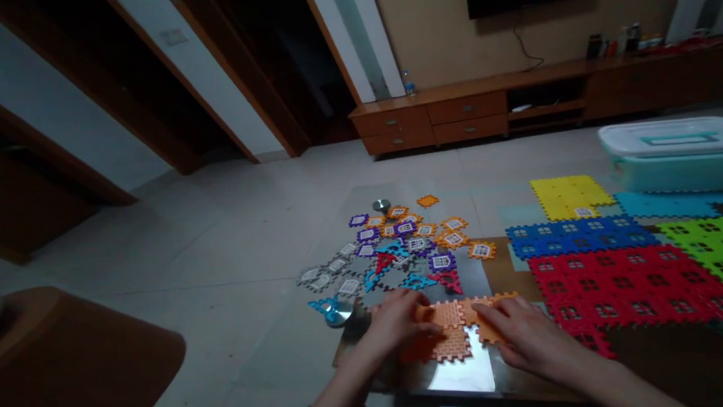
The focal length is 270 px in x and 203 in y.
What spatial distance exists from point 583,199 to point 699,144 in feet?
0.83

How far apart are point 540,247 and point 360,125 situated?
1.58 m

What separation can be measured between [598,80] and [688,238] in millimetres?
1518

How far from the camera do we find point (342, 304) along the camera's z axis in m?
0.53

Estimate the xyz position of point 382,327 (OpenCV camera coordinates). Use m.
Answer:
(0.030, 0.200, 0.350)

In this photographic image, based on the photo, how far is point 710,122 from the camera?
0.42 m

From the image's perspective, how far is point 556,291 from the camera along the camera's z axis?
0.38 meters

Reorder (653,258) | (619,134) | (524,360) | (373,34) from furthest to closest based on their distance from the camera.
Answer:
(373,34) > (619,134) > (653,258) > (524,360)

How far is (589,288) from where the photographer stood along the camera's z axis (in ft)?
1.19

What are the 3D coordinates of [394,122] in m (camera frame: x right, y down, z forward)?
(0.222, -0.726, 1.759)

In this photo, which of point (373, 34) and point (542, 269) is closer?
point (542, 269)

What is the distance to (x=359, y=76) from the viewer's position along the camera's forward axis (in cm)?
185.8

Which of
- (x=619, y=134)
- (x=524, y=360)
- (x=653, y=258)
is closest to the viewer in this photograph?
(x=524, y=360)

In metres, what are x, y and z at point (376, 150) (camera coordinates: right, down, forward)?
(0.115, -0.515, 1.955)

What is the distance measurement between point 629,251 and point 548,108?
1616mm

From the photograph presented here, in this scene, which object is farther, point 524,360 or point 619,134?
point 619,134

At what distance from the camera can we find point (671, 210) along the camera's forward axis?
41.0 centimetres

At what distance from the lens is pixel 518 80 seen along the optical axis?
1714mm

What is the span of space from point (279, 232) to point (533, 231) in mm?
1482

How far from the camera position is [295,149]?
2809mm

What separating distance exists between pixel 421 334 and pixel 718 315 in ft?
1.27

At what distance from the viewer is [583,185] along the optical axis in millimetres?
547

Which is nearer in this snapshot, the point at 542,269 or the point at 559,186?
the point at 542,269
